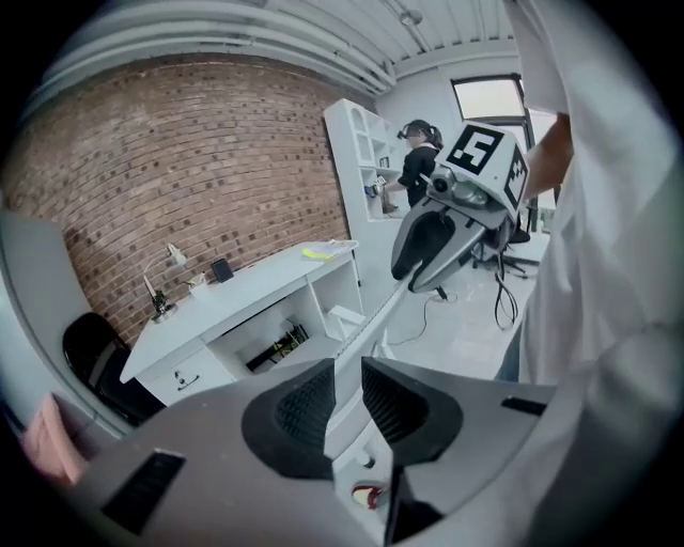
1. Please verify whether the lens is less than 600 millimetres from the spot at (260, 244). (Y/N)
N
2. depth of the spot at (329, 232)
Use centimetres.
approximately 154.3 centimetres
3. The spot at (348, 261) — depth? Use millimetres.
approximately 935 millimetres
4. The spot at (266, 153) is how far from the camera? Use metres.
approximately 0.957 metres
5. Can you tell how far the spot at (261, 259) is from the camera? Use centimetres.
approximately 110.4 centimetres
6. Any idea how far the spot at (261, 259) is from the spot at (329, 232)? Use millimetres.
approximately 707 millimetres
